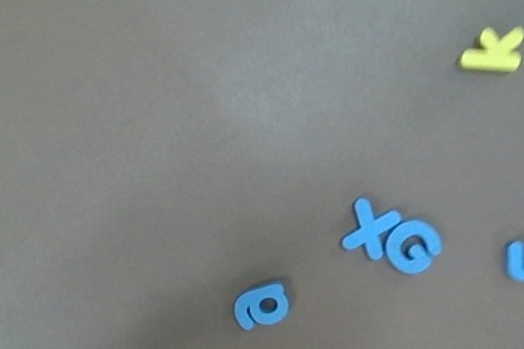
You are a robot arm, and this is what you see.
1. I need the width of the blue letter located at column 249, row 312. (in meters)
0.023 meters
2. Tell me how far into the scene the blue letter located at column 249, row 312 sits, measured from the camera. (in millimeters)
357 millimeters
